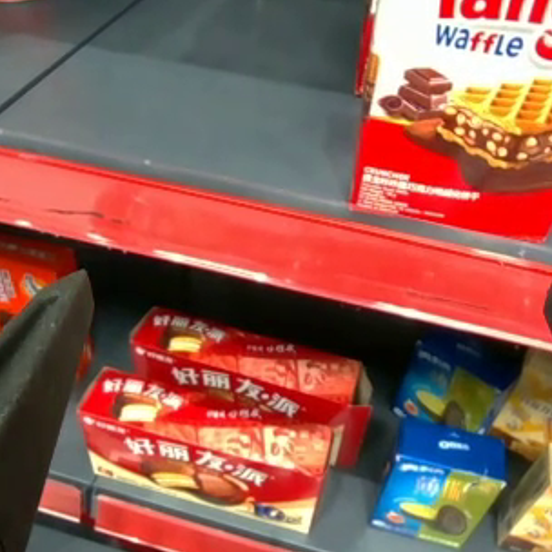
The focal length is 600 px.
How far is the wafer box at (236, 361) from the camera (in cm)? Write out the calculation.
Physical size ≈ 25.9 cm
Endpoints: (143, 317), (367, 423)
Apparent size = sqrt((367 - 143)^2 + (423 - 317)^2) = 248 px
Distance = focal length * physical size / apparent size = 600 * 25.9 / 248 = 62.7 cm
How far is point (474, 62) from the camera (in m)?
0.23
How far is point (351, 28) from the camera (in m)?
0.46
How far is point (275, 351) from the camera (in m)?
0.61
